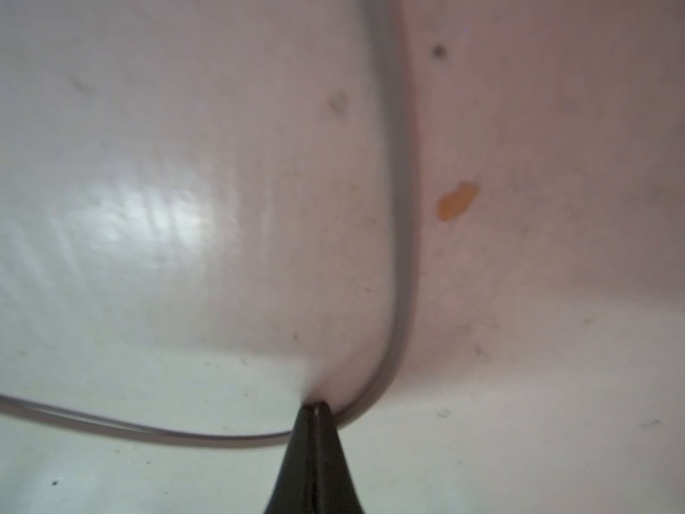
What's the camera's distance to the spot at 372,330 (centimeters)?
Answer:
7.4 cm
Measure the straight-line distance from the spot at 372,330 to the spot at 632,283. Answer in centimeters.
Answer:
5.8 cm
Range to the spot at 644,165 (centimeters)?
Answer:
5.4 cm
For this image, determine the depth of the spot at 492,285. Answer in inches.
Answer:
2.7 in
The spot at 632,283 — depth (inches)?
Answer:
2.8 in
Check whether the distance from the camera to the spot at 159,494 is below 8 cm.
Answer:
No
